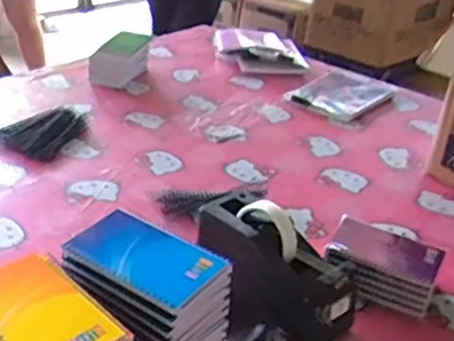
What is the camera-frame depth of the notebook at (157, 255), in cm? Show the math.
Opposite edges: (63, 246), (230, 268)
Actual size across the line of sight ≈ 15.3 cm
Size in pixels = √((230 − 63)² + (268 − 246)²) = 168 px
Focal length ≈ 650 px
Depth = focal length × actual size ÷ size in pixels = 650 × 15.3 ÷ 168 = 59.2 cm
